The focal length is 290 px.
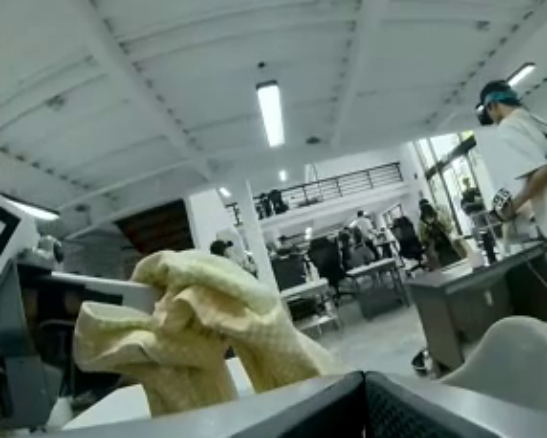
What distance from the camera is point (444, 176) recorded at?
424.1 cm

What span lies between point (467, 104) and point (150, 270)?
180.32 inches

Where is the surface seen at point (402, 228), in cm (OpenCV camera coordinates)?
(205.1, 14.2, 433.4)

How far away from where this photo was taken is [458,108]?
3.556 m

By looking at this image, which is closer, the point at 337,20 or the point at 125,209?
the point at 337,20

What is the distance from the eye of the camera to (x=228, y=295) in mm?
194

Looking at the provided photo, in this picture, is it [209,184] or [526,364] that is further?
[209,184]

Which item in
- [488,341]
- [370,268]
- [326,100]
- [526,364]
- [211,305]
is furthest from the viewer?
[370,268]

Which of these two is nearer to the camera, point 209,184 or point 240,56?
point 240,56

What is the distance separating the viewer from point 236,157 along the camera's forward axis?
13.934ft

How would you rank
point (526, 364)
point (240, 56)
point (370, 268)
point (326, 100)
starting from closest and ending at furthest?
point (526, 364)
point (240, 56)
point (326, 100)
point (370, 268)

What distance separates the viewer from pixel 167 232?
5.229m

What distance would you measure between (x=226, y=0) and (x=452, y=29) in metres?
2.095

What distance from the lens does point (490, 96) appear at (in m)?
1.124

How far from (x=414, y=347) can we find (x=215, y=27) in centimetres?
314.4

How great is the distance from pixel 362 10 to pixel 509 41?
6.383 ft

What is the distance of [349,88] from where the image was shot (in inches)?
112.62

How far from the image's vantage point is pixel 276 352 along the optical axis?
0.598ft

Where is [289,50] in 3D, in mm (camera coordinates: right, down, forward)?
(74, -1476, 2420)

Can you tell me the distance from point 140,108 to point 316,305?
10.014 feet

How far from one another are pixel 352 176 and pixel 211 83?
3.026m

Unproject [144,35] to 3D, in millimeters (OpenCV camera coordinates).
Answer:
(-984, -1281, 1951)

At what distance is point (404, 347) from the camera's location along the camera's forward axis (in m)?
2.390
